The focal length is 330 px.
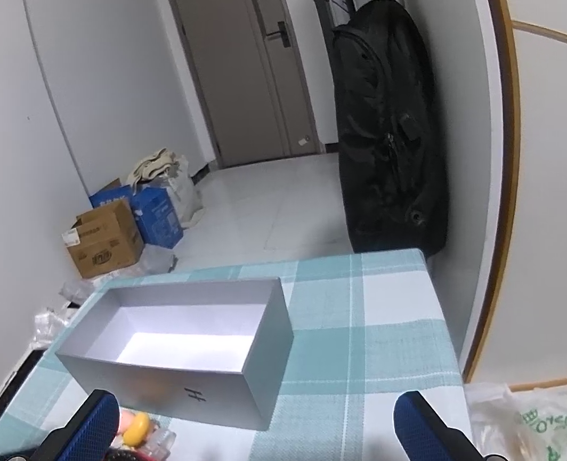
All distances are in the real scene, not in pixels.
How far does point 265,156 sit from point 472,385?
2.39 m

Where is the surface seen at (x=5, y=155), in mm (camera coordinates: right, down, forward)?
(-992, -343, 870)

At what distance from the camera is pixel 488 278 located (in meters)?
0.35

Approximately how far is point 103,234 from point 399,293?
1116 mm

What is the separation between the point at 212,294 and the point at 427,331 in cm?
18.4

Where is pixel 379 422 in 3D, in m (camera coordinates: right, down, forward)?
(0.066, 0.121, 0.181)

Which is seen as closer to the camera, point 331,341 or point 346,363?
point 346,363

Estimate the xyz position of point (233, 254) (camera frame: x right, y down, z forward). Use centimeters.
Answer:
(-20.6, 9.7, 133.8)

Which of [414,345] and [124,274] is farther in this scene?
[124,274]

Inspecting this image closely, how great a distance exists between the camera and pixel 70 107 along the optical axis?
1.22 meters

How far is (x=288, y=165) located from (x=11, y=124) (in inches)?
70.86

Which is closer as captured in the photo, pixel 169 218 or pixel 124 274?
pixel 124 274

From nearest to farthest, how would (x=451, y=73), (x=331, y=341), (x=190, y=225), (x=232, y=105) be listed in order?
(x=331, y=341)
(x=451, y=73)
(x=190, y=225)
(x=232, y=105)

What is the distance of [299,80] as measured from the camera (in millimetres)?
2287

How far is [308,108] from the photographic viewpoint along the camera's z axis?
2.38m

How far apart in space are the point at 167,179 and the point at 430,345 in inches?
58.52

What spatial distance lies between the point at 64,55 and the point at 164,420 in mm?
1676

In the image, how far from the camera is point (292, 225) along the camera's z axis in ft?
4.87

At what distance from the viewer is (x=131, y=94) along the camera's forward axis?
5.572ft

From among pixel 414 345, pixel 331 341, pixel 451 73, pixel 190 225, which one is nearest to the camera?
pixel 414 345

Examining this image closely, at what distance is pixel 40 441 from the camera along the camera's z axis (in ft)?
0.63

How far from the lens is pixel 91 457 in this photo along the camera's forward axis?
0.06m

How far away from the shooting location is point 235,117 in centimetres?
250.7
